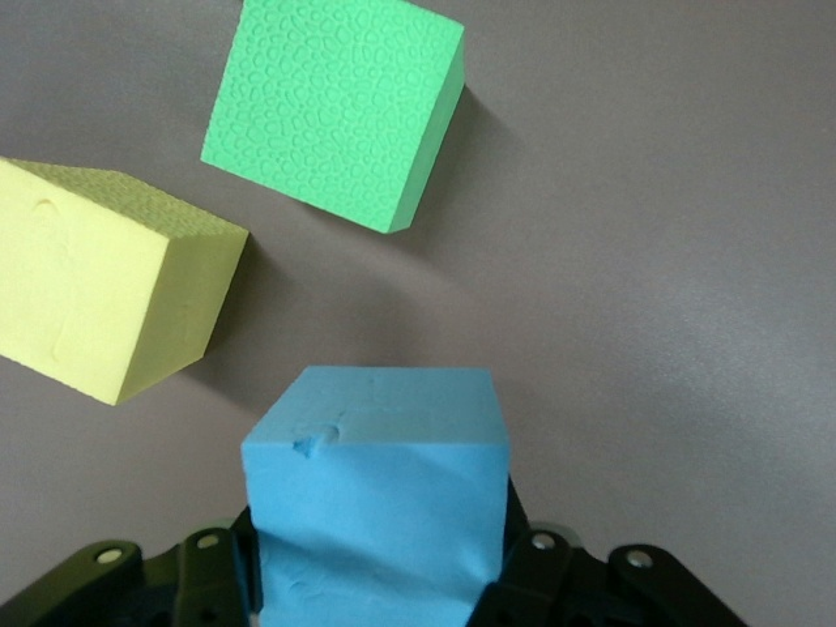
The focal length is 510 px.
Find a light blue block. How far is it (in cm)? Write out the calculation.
Location: (375, 466)
Edge pixels: (248, 497), (506, 497)
Apparent size = 506 - 248 = 258 px
Physical size ~ 5.9 cm
Distance = focal length * physical size / apparent size = 510 * 5.9 / 258 = 11.7 cm
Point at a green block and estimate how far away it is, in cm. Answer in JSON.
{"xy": [341, 90], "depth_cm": 14.1}
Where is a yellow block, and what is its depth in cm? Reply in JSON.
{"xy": [118, 271], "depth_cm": 16.0}
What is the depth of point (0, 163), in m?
0.156
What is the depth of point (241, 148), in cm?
14.7
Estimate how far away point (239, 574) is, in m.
0.098
